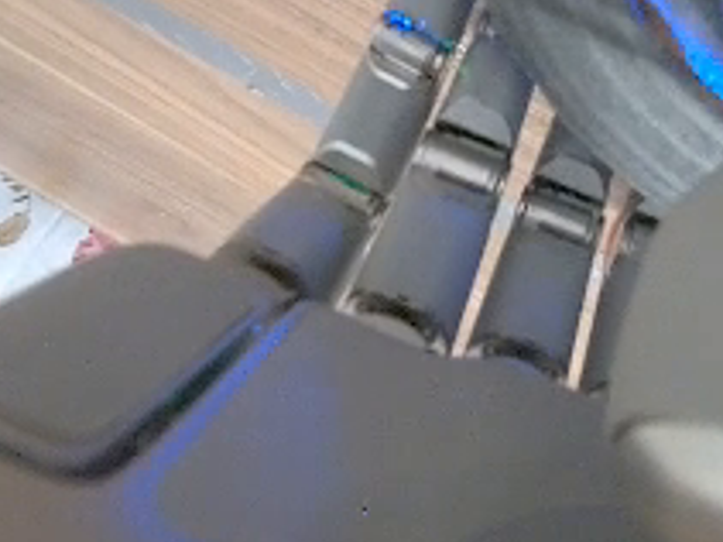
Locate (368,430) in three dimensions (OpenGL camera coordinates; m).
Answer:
(0.001, -0.012, -0.068)

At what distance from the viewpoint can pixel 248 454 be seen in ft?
0.220

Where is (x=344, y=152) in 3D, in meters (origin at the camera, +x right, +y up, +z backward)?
(-0.002, 0.016, -0.113)

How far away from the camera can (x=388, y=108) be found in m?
0.116

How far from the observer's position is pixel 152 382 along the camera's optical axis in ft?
0.232

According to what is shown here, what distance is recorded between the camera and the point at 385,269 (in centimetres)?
10.6

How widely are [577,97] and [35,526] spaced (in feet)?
0.287

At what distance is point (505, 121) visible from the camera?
118 mm

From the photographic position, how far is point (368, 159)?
11.3cm

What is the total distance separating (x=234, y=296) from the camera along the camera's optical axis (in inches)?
3.11

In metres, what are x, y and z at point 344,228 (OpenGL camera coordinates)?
(-0.001, 0.006, -0.108)

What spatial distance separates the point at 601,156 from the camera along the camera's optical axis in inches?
4.77

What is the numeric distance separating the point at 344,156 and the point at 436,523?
6.1 cm

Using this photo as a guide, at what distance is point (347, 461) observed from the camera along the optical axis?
0.066m
